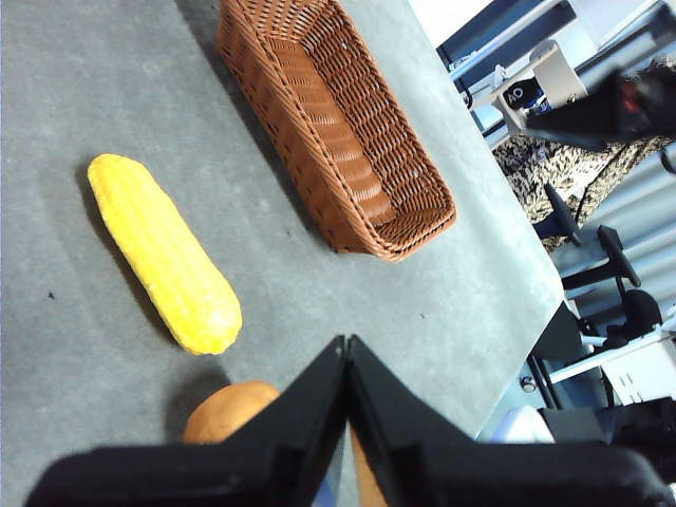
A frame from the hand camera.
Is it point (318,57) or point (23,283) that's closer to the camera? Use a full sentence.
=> Of point (318,57) and point (23,283), the lower depth value goes to point (23,283).
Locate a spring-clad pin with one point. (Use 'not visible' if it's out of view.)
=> not visible
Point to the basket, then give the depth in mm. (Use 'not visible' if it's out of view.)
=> (338,127), 525 millimeters
